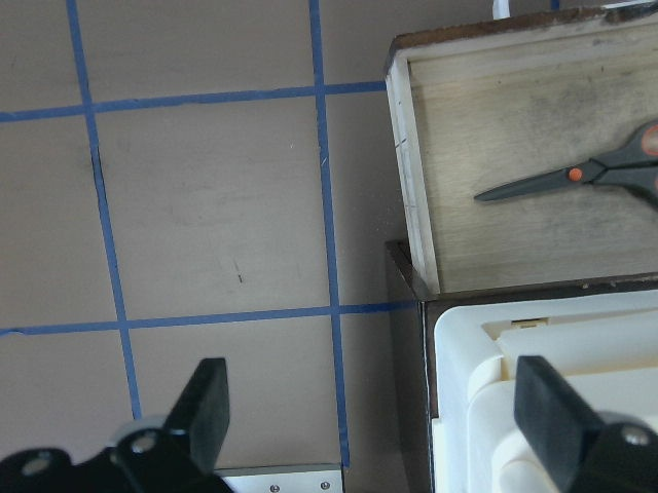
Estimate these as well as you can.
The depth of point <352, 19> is 48 cm.
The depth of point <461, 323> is 29 cm.
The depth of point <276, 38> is 48 cm.
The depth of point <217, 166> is 50 cm.
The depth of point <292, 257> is 52 cm.
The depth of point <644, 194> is 39 cm.
